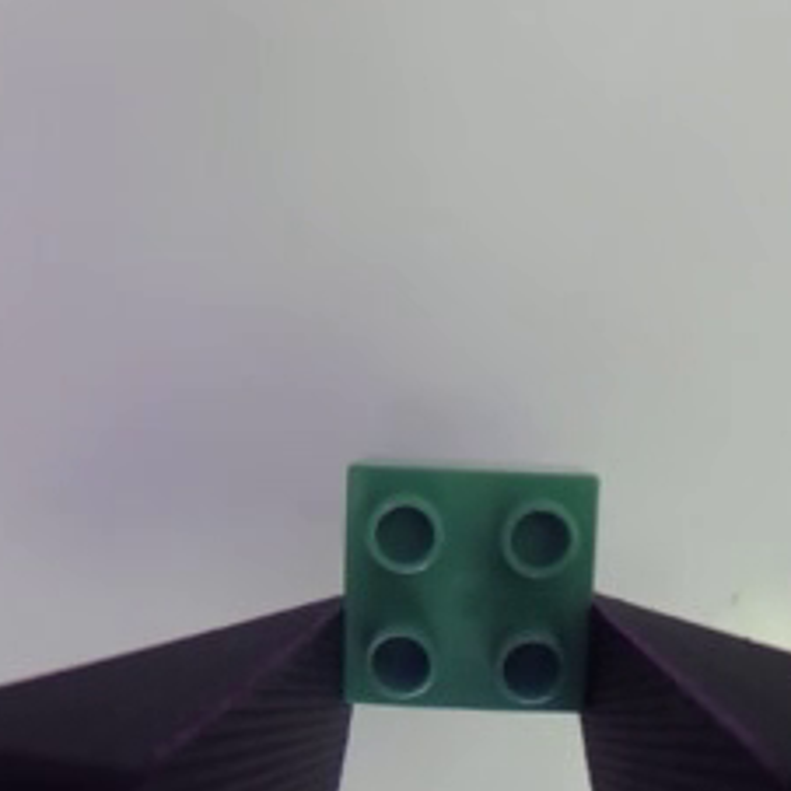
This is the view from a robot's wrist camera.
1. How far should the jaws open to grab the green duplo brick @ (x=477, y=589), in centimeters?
3.2
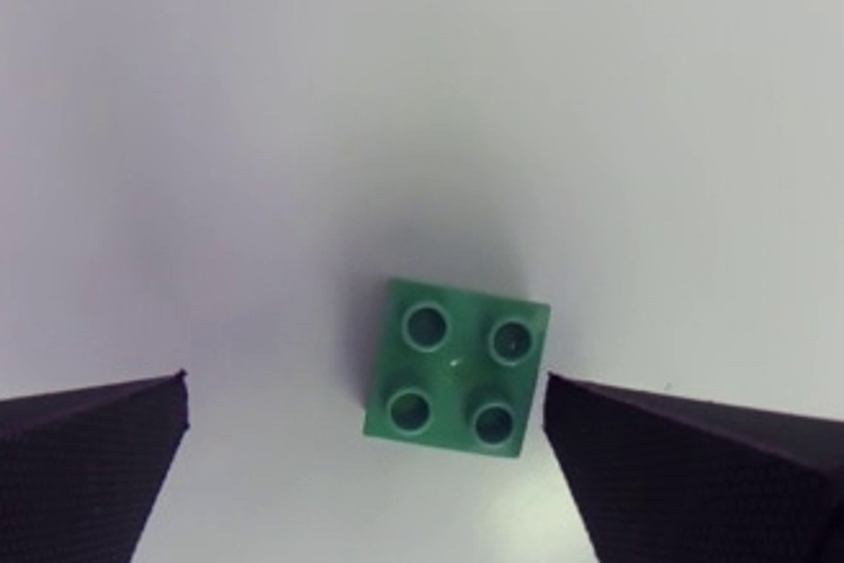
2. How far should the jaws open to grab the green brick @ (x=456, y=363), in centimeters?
3.3
